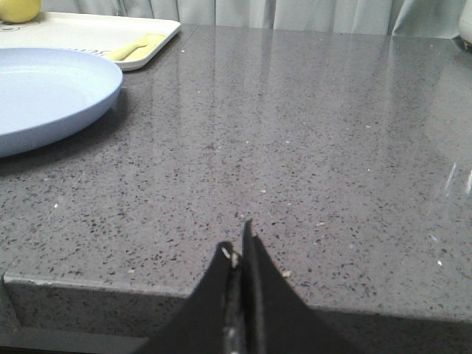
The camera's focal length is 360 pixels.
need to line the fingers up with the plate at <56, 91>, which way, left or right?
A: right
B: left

B

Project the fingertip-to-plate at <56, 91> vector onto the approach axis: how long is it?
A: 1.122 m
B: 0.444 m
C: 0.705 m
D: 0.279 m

D

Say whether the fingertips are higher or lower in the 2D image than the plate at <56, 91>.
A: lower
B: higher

A

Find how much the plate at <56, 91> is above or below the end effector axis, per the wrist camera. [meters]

up: 0.013 m

